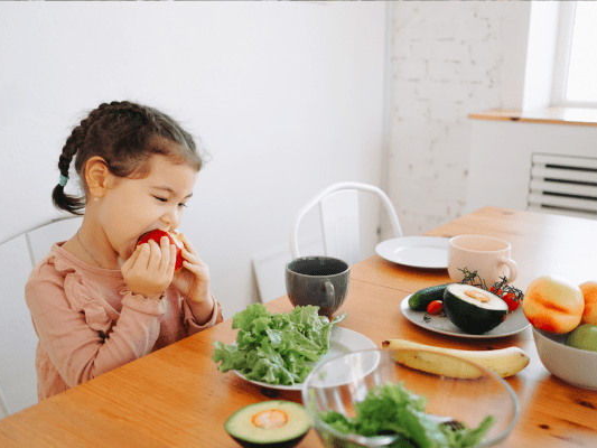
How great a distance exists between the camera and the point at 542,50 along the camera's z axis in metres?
2.67

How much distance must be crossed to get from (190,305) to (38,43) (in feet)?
3.26

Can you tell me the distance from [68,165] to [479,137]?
206 cm

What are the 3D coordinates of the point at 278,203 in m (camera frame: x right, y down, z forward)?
(-0.09, -0.10, 2.49)

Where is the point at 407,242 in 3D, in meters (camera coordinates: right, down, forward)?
(0.28, 0.05, 1.34)

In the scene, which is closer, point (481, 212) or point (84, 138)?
point (84, 138)

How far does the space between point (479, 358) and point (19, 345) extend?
1459 mm

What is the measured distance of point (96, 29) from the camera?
1.70m

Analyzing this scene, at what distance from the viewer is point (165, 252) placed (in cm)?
96

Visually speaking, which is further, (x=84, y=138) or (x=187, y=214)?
(x=187, y=214)

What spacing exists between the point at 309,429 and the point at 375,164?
2628mm

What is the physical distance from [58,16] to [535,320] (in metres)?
1.56

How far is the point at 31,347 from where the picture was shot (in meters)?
1.68

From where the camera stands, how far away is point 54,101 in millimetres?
1631

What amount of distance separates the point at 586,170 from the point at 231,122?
64.2 inches

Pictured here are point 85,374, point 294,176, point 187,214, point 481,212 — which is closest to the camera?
point 85,374

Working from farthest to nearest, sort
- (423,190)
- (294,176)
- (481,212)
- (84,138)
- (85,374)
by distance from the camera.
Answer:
(423,190), (294,176), (481,212), (84,138), (85,374)

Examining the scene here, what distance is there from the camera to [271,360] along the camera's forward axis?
2.29 feet

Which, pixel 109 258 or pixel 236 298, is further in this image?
pixel 236 298

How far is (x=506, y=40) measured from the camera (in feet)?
8.54

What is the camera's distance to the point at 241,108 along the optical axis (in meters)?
2.22

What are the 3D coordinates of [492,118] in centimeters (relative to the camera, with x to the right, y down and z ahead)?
(93, -51, 250)

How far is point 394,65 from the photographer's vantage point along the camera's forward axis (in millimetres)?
2989
